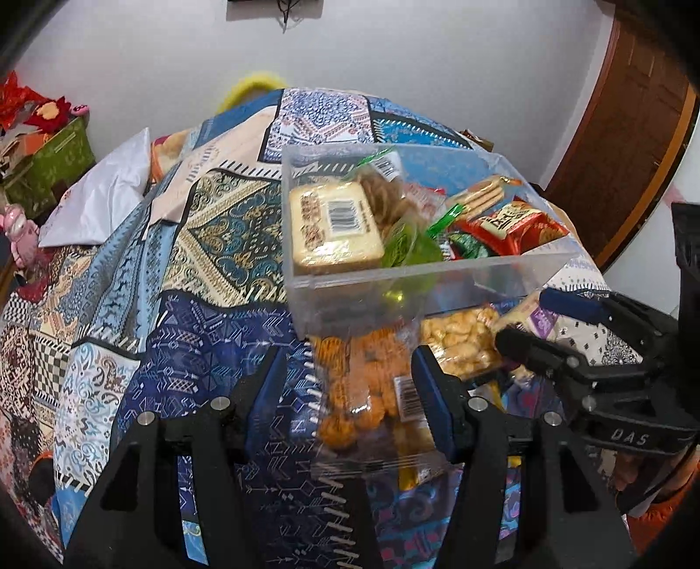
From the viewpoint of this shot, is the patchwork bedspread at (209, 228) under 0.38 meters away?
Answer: Yes.
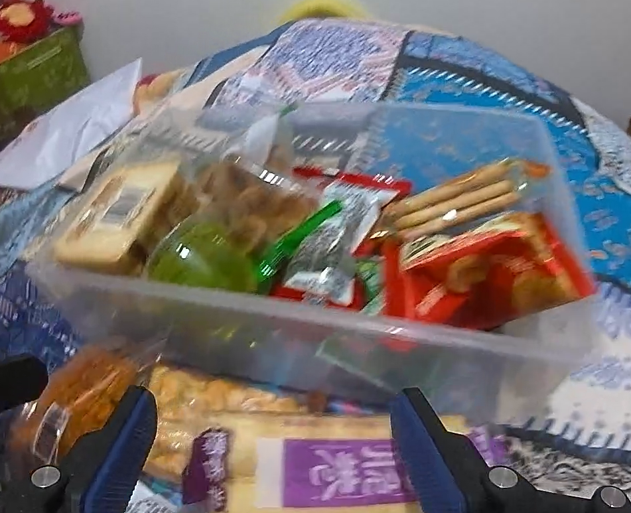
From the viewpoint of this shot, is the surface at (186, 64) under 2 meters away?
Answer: Yes.
